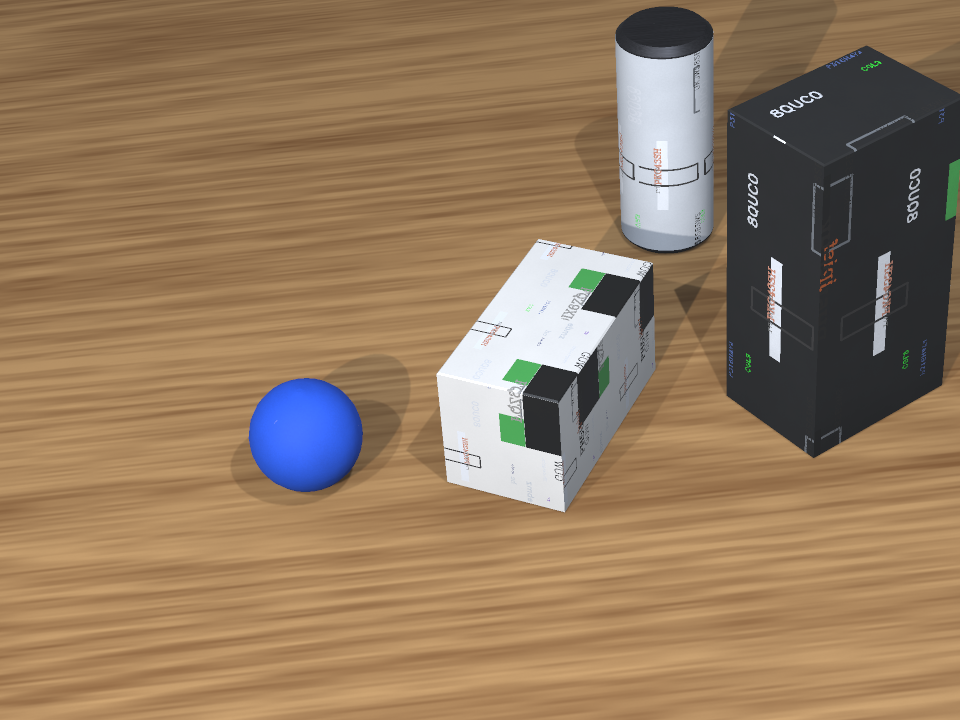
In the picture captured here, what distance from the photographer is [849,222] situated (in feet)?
3.28

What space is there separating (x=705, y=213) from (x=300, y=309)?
235mm

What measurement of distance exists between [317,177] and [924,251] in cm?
41.7

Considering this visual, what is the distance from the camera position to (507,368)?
1.03 metres

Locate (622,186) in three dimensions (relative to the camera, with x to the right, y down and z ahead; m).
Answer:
(0.081, -0.098, 1.213)

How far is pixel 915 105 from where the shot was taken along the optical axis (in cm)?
100.3

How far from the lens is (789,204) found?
1.00 meters

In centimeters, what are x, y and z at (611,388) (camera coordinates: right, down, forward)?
(6.6, 1.4, 107.9)

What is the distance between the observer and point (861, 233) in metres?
1.01

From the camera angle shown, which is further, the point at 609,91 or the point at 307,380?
the point at 609,91

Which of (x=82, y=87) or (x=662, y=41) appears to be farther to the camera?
(x=82, y=87)

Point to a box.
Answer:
(548, 374)

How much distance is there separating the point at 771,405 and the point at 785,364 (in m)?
0.03

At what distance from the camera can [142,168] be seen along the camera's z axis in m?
1.33

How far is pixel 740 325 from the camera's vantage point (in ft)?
3.54

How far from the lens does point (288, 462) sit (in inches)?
41.23

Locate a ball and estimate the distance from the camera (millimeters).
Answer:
(305, 435), 1043 millimeters

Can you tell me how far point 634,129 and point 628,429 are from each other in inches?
7.02
